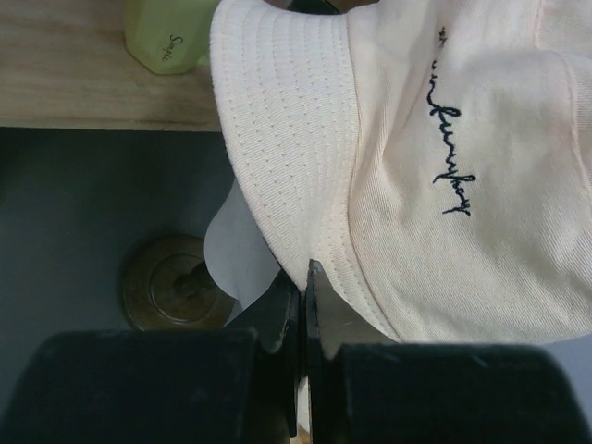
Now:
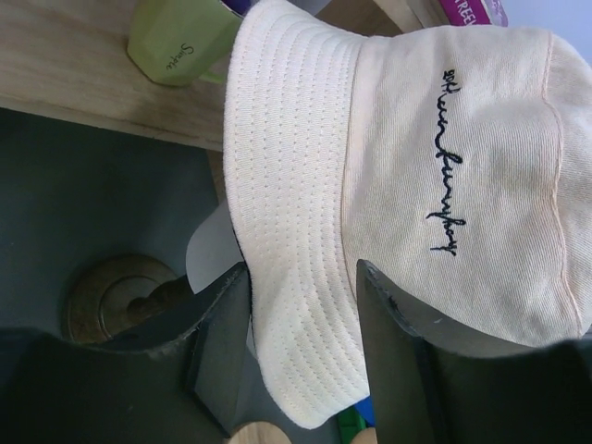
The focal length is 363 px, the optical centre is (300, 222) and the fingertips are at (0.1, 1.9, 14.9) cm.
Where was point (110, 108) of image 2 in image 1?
[116, 110]
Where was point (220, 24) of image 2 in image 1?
[201, 10]
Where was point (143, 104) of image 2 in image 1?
[148, 100]
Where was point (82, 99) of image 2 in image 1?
[88, 106]
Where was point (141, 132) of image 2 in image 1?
[150, 127]
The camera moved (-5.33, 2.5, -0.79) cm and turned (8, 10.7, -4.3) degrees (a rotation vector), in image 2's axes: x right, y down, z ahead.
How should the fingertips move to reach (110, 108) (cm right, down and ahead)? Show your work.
Match in image 1: (116, 110)
Lens distortion: small
Without the rotation = (116, 110) rotated by (-8, -10.7, 4.3) degrees = (38, 137)
Shift in x = 38 - 110 = -72 px
Pixels from centre = 38 - 300 = -262 px
Depth = (focal length * move right - pixels from centre * move ahead) / shift = (363 * (-5.33) - (-262) * (-0.79)) / (-72) = (-1934.79 - 206.98) / (-72) = -2141.77 / (-72) = 29.7 cm
Right of the camera ~ -15.8 cm
Down from the camera ~ -9.4 cm
Offset = (right, down, depth) - fingertips = (-15.8, -9.4, 29.7) - (0.1, 1.9, 14.9) = (-15.9, -11.3, 14.8) cm
Between the fingers? no
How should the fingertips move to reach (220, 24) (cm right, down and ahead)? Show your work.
Match in image 1: (201, 10)
Lens distortion: small
Without the rotation = (201, 10) rotated by (-8, -10.7, 4.3) degrees = (148, 53)
Shift in x = 148 - 220 = -72 px
Pixels from centre = 148 - 300 = -152 px
Depth = (focal length * move right - pixels from centre * move ahead) / shift = (363 * (-5.33) - (-152) * (-0.79)) / (-72) = (-1934.79 - 120.08) / (-72) = -2054.87 / (-72) = 28.5 cm
Right of the camera ~ -6.4 cm
Down from the camera ~ -15.7 cm
Offset = (right, down, depth) - fingertips = (-6.4, -15.7, 28.5) - (0.1, 1.9, 14.9) = (-6.5, -17.6, 13.6) cm
Between the fingers? no
